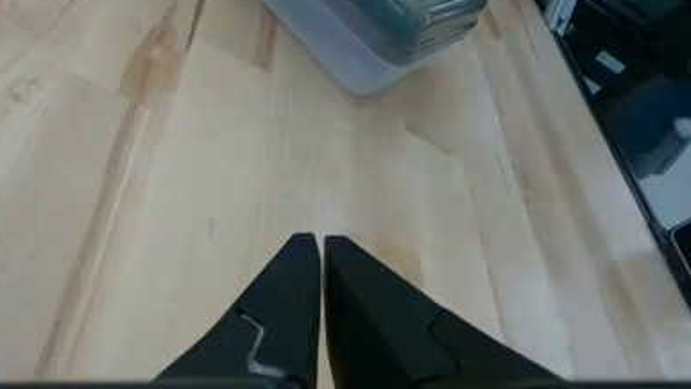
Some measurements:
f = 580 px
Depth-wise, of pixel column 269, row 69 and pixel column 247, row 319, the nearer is pixel column 247, row 319.
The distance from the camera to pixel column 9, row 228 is 16.9 cm.
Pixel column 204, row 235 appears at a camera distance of 21.5 cm.
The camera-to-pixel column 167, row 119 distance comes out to 23.6 cm.
